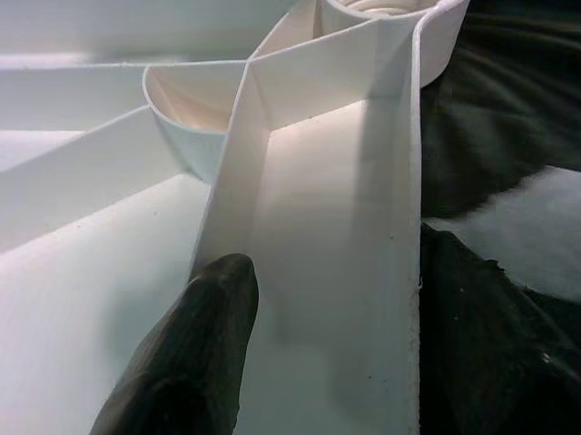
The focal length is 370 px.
From this vantage point, how far off is pixel (320, 243)?
I'd estimate 5.1 inches.
What's the z-distance of pixel (187, 75) from the camera?
6.2 inches or so.
Give me the range from the camera to pixel (392, 61).
I'd estimate 5.8 inches.
In terms of distance to the camera, which is greater: pixel (339, 380) or pixel (372, 198)?
Pixel (372, 198) is farther.
Along the viewing direction, how far away is pixel (368, 384)?
Approximately 3.7 inches.
Estimate how far from the lens pixel (367, 183) is.
Somewhere near 5.5 inches.
